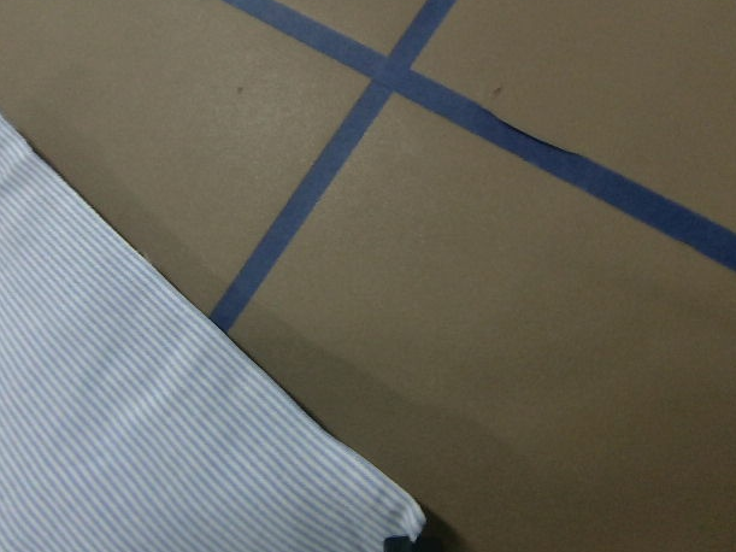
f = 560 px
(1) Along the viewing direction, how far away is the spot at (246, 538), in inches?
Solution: 7 in
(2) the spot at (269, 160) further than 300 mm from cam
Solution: no
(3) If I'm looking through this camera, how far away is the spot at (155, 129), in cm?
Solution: 23 cm
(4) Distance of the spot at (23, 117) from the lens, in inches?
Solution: 10 in
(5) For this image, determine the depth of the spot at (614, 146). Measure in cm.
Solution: 17 cm
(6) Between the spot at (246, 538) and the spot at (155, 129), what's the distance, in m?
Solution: 0.16 m
